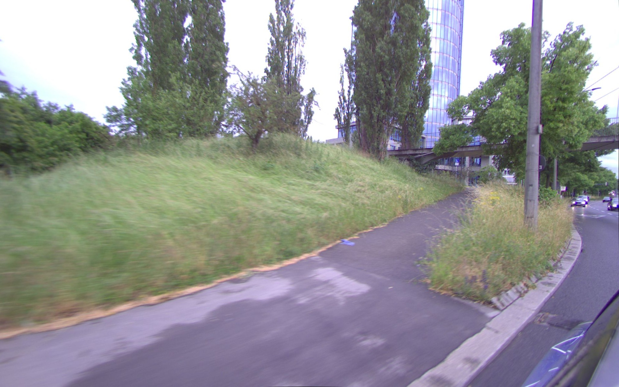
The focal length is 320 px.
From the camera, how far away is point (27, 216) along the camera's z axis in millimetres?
4428

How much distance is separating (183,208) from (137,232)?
1.02m

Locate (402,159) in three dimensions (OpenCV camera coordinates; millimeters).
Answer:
(8289, -2518, 27197)

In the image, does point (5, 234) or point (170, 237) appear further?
point (170, 237)

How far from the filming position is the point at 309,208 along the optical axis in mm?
8365

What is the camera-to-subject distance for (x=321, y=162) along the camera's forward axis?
13.1 metres

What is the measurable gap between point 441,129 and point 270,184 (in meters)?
15.5

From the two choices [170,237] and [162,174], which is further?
[162,174]

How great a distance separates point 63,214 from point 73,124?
1430 centimetres

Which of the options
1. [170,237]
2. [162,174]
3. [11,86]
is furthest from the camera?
[162,174]

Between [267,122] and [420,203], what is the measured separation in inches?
290

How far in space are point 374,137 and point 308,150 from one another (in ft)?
28.1

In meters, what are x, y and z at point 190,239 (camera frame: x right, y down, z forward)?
(-1.88, 0.78, 5.22)

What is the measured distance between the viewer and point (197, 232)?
5041 millimetres

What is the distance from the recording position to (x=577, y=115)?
1662 cm

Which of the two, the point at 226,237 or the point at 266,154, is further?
the point at 266,154

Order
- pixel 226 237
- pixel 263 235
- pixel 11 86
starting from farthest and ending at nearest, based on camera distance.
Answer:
pixel 11 86 → pixel 263 235 → pixel 226 237

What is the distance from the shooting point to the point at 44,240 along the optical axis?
13.6ft

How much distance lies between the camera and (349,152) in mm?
20476

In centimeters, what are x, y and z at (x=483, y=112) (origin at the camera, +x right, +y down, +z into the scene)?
(1146, -478, 2059)

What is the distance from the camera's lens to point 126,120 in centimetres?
1586

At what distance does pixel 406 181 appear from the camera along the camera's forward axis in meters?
18.2

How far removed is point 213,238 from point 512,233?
18.6 feet
